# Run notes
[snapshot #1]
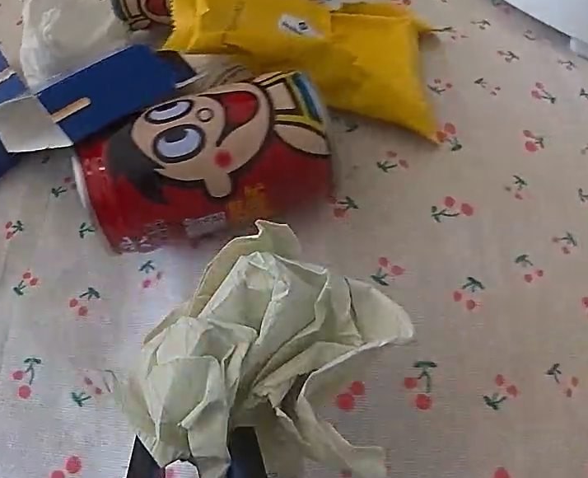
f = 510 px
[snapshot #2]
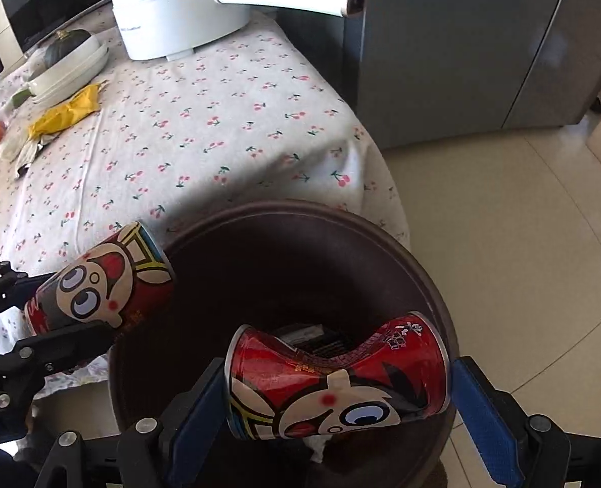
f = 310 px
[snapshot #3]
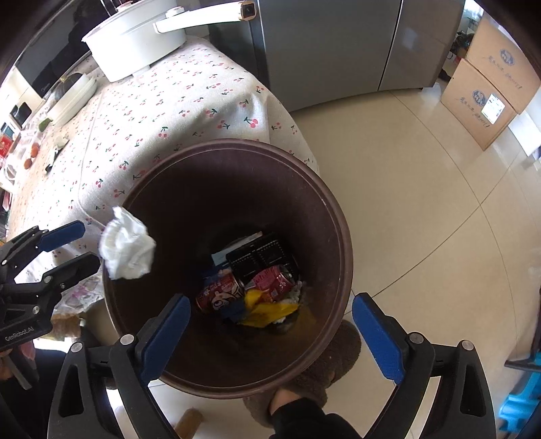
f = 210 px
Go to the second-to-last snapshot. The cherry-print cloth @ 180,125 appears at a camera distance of 0.278 metres.
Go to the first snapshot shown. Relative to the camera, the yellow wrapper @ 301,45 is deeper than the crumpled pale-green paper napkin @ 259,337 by 0.083 metres.
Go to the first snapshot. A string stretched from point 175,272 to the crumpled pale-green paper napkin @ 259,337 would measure 0.088 metres.
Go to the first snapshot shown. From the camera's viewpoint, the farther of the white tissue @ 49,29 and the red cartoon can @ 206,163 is the white tissue.
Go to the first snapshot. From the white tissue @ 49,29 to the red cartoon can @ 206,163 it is 0.138 metres.
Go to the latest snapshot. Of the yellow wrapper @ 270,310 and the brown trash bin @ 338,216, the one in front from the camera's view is the brown trash bin.
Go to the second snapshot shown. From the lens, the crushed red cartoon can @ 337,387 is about 0.097 metres away.
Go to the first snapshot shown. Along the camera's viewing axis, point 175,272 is 0.191 metres out.
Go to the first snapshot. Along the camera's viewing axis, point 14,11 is 0.321 metres out.
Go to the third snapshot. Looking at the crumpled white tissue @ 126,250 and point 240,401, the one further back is point 240,401.
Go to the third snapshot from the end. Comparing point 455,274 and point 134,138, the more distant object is point 455,274.
